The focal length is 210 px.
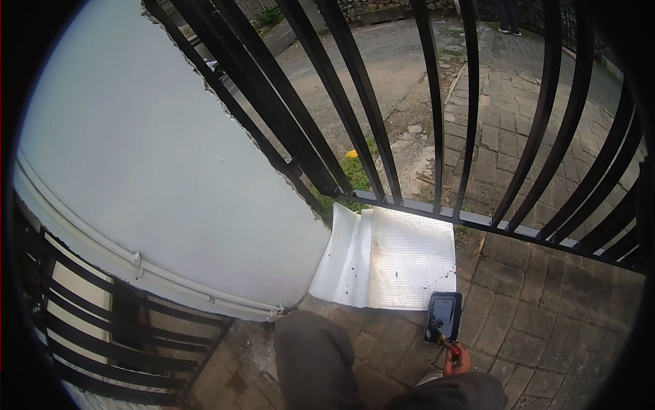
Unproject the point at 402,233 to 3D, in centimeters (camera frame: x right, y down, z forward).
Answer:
(26.0, 8.7, 75.3)

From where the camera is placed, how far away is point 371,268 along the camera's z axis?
715 mm

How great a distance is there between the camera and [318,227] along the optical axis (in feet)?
2.400

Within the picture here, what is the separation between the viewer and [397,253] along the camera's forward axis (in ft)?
2.372

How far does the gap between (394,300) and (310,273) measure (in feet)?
1.067

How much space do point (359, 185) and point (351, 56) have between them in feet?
2.307

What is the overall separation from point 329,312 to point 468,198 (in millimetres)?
715

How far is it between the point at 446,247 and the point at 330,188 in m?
0.494

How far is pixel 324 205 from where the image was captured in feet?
3.152

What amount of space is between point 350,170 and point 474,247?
2.307 ft

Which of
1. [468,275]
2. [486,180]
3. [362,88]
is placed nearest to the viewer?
[362,88]

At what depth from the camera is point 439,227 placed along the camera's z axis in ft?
2.335

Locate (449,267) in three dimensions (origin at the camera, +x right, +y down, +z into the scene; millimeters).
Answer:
(409, 201, 635)

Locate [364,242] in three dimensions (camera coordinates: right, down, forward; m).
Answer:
(0.120, 0.122, 0.775)

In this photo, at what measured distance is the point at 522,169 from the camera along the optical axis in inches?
11.20

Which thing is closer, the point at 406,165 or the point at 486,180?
the point at 486,180

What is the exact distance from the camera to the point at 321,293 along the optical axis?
741 millimetres

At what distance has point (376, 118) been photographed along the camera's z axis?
413 mm

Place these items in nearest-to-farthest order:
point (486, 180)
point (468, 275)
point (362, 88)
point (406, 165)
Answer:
point (362, 88) → point (468, 275) → point (486, 180) → point (406, 165)

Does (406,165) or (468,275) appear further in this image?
(406,165)

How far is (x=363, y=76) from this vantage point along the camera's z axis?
0.327 m

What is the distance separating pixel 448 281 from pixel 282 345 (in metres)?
0.572
